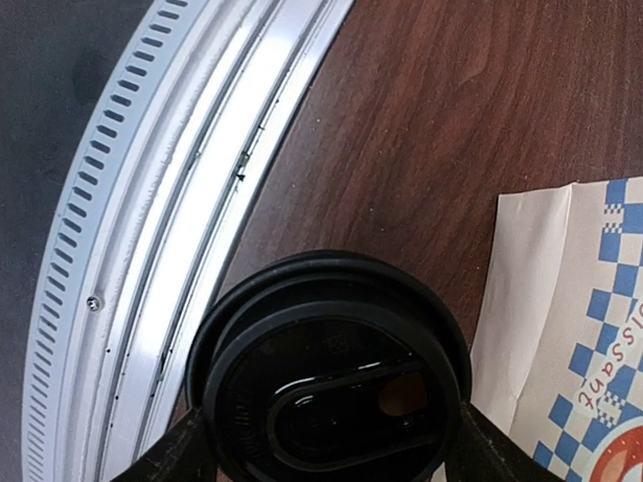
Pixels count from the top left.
Give me the depth of the spot at (167,389).
Answer: I'd estimate 21.1 cm.
From the spot at (532,252), how far is the spot at (567,223)?
Answer: The distance is about 2.8 cm.
Based on this photo, what's the distance between the spot at (318,349) and the spot at (192,274)?
Answer: Somewhere around 14.1 cm.
Work out which of the spot at (567,223) and the spot at (109,381) is closer to the camera.
Answer: The closer one is the spot at (567,223).
